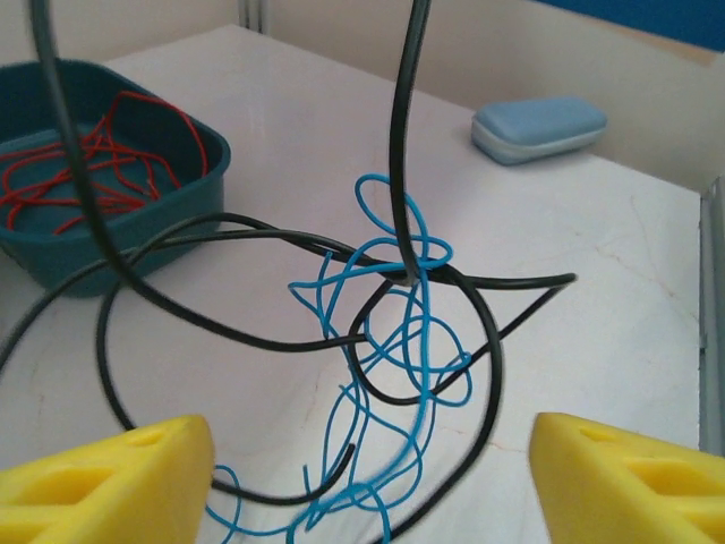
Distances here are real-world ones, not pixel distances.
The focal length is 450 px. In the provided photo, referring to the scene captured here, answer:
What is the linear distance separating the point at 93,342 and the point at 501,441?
0.26 m

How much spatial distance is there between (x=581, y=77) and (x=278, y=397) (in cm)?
54.9

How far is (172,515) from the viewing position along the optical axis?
78mm

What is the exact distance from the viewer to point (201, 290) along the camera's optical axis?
1.041 ft

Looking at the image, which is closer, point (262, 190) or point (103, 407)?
point (103, 407)

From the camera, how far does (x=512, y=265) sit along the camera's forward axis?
38.0cm

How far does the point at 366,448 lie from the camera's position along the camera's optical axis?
252mm

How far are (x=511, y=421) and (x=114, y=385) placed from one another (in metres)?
0.24

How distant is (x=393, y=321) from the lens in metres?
0.32

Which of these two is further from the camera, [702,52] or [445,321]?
[702,52]

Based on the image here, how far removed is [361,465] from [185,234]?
0.20 metres

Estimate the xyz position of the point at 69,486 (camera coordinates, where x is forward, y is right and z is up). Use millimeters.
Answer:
(72, -48, -35)

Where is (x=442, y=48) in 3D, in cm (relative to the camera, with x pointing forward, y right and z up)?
(63.0, 11.3, 31.7)

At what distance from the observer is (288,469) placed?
23.8 cm

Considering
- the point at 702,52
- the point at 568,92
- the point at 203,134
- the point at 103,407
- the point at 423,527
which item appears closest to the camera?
the point at 423,527

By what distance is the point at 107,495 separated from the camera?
62 millimetres

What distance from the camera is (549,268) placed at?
0.38 metres

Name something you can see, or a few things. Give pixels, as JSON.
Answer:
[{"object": "blue cables", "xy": [425, 340]}]
